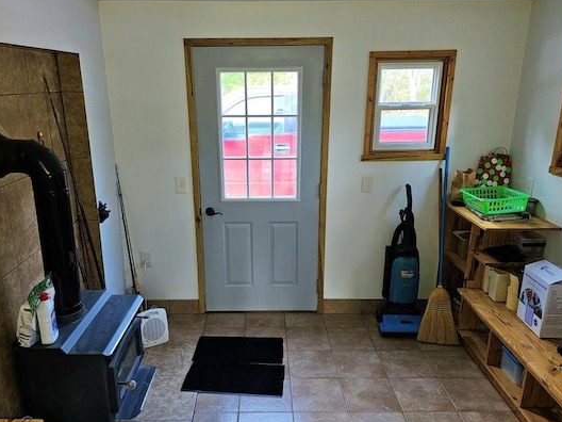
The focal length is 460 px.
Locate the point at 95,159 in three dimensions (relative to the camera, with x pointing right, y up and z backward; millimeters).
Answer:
(-1214, 336, -2955)

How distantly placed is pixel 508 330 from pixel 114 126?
9.59 ft

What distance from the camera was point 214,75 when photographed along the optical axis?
323cm

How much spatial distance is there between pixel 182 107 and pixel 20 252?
5.06 feet

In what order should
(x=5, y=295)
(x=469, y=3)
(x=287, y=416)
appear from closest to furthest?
(x=5, y=295), (x=287, y=416), (x=469, y=3)

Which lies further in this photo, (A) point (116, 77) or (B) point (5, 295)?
(A) point (116, 77)

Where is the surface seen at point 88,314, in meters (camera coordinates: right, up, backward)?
(-0.98, -0.53, -2.28)

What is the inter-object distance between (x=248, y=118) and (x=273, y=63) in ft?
1.36

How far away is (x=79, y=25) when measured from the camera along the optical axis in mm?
2754

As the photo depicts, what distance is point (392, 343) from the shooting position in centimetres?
330

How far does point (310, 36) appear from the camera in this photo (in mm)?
3186

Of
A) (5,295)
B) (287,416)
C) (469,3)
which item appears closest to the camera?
(5,295)

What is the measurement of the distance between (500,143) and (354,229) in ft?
4.01

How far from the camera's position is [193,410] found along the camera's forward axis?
2567 mm

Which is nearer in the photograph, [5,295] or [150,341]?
[5,295]

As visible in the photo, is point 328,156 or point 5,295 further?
point 328,156

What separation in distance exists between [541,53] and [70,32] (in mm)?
2921

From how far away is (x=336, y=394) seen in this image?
273 centimetres

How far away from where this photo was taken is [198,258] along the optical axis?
358 cm

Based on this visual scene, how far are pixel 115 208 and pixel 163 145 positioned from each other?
1.93ft

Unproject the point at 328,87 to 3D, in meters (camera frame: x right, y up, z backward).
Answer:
(0.33, 0.86, -3.26)

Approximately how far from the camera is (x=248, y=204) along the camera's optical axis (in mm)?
3477

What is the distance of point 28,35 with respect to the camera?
2.16 m
